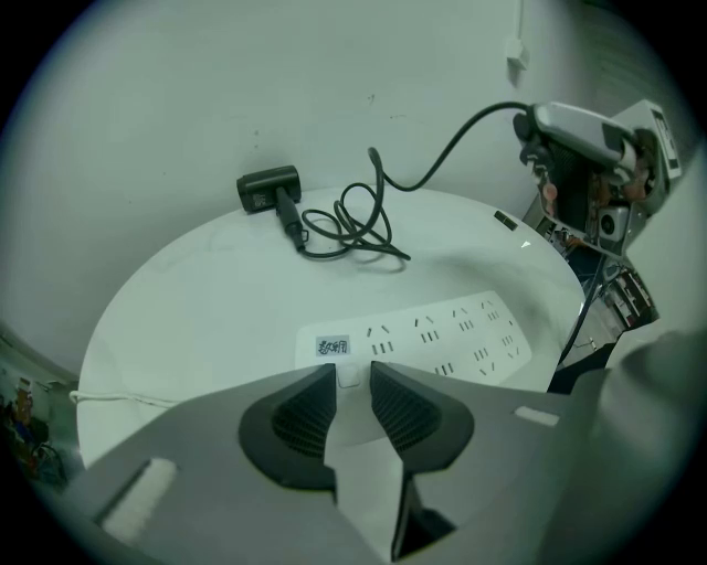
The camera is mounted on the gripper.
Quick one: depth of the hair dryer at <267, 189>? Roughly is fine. 26cm
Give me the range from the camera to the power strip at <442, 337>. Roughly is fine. 14cm
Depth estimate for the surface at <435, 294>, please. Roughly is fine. 19cm
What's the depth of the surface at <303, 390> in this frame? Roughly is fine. 7cm
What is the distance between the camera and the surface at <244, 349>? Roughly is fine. 13cm
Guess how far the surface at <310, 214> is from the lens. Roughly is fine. 29cm
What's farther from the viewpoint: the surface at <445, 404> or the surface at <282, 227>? the surface at <282, 227>
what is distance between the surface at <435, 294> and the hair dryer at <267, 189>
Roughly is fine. 32cm
